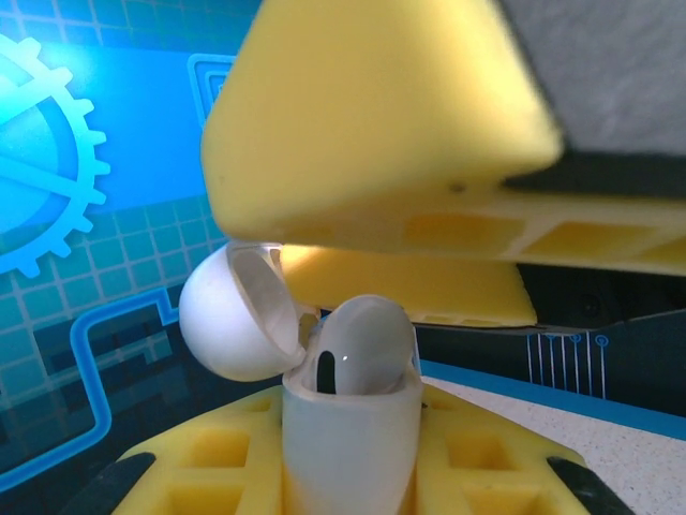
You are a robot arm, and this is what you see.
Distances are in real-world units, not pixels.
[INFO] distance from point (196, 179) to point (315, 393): 57 centimetres
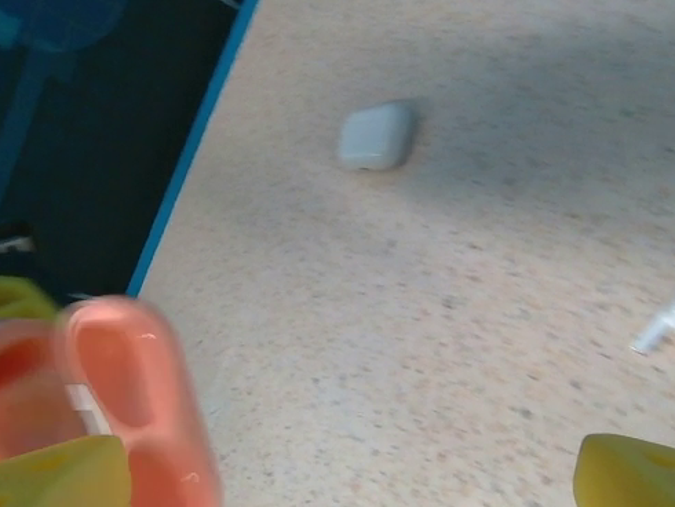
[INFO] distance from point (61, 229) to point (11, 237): 56 centimetres
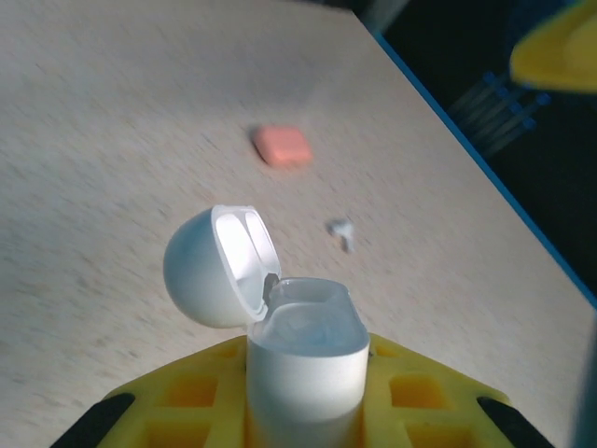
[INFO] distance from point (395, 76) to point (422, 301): 46 centimetres
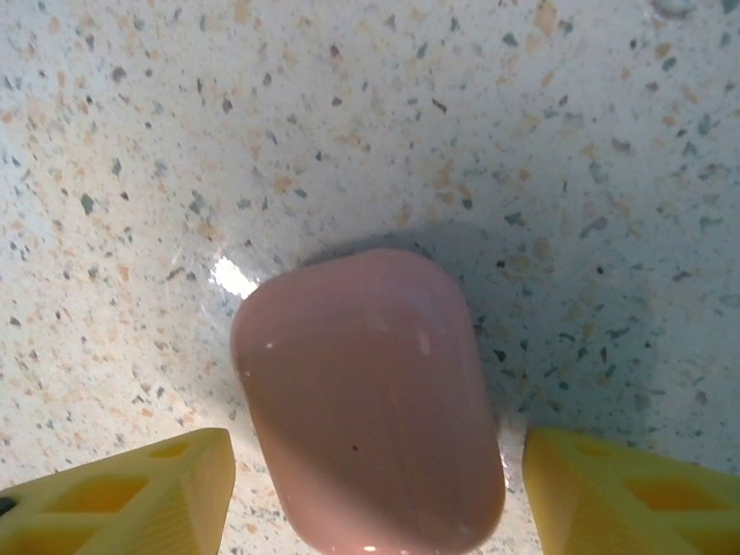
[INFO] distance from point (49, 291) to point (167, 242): 4 centimetres
